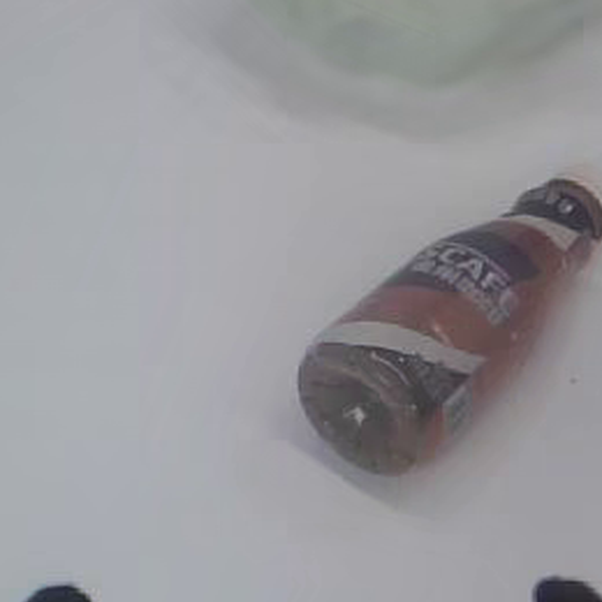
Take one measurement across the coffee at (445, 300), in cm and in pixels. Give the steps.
Actual size ≈ 5.5 cm
Opposite edges: (408, 263), (516, 371)
Size in pixels = √((516 - 408)² + (371 - 263)²) = 153 px
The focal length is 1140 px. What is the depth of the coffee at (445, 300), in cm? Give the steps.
Distance from the camera = focal length × actual size / size in pixels = 1140 × 5.5 / 153 = 41.0 cm
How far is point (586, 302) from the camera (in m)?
0.467
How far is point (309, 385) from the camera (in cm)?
39.7
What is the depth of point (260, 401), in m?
0.440
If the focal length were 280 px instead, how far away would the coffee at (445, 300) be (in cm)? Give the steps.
Distance from the camera = focal length × actual size / size in pixels = 280 × 5.5 / 153 = 10.1 cm
